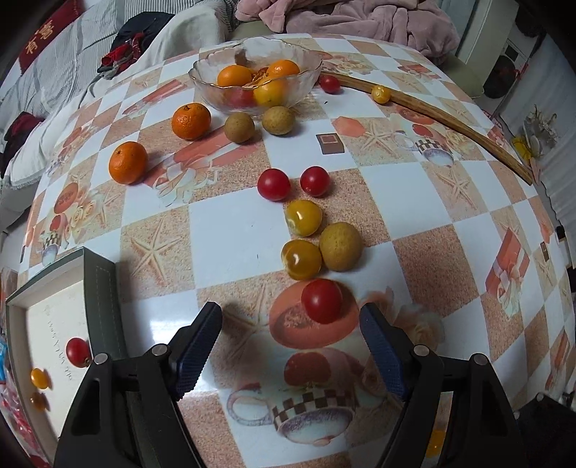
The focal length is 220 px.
**To drag the yellow tomato at pixel [381, 94] away from the centre of the photo, which way should it be pulled, left or right?**
right

**If a waterline drawn on the image rose steadily from its bottom edge, which of the tan longan or the yellow tomato at pixel [381, 94] would it reach last?**
the yellow tomato

